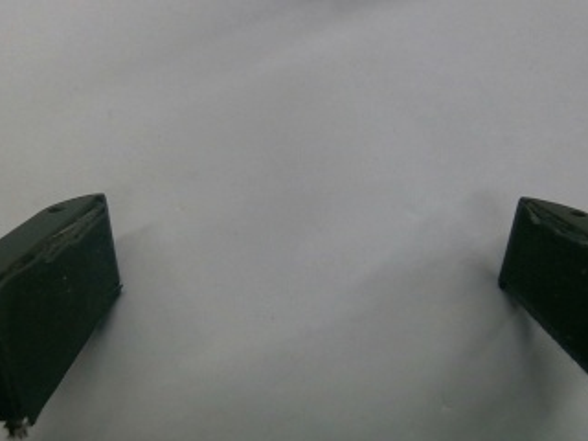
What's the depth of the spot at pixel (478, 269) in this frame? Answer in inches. 4.7 inches
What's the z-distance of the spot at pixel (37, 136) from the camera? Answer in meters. 0.127 meters
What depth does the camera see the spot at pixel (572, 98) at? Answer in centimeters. 14.0 centimeters
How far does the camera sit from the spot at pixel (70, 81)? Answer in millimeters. 133 millimeters
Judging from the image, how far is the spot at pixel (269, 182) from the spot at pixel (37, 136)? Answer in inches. 3.0 inches
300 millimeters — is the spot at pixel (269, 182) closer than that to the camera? yes
